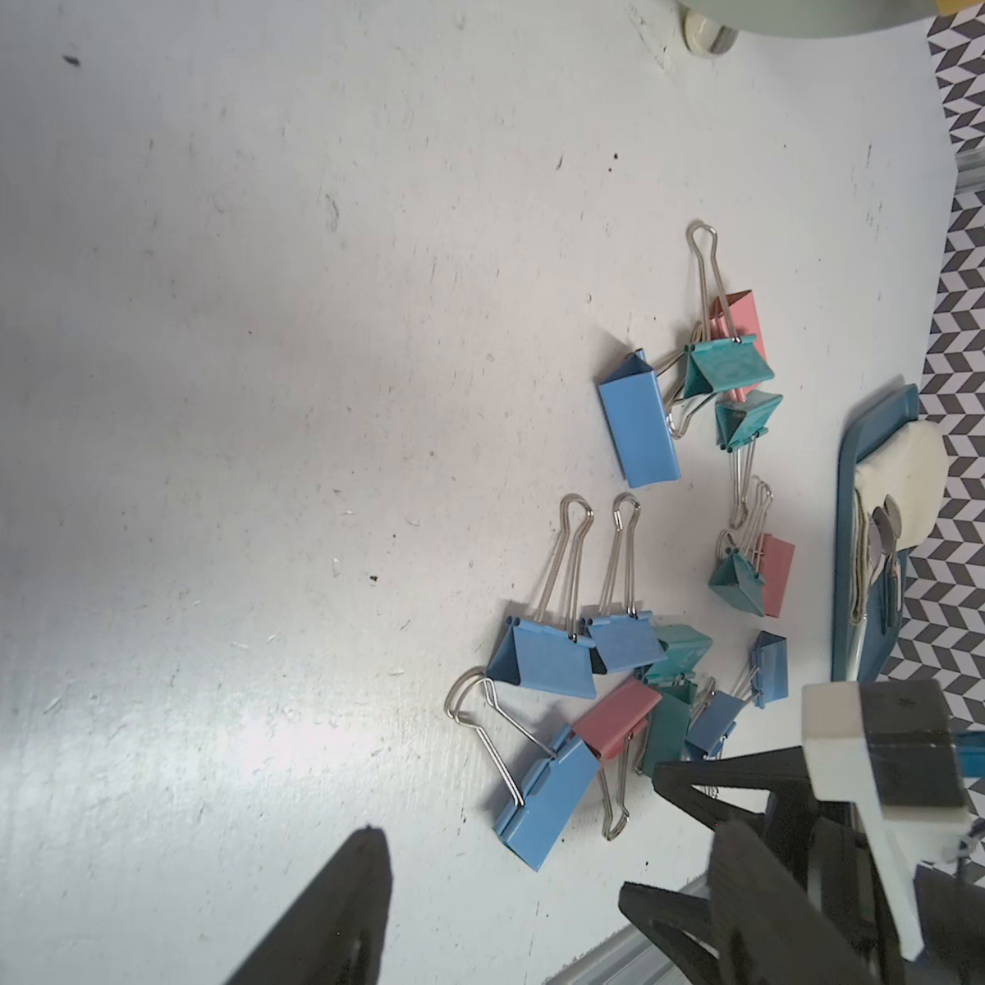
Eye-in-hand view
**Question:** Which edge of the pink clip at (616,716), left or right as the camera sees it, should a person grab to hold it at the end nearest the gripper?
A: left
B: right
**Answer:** A: left

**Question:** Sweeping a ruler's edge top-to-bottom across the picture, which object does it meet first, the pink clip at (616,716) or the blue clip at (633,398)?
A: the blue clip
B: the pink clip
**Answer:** A: the blue clip

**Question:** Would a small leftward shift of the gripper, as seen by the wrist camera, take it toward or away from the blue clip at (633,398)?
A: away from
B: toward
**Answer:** A: away from

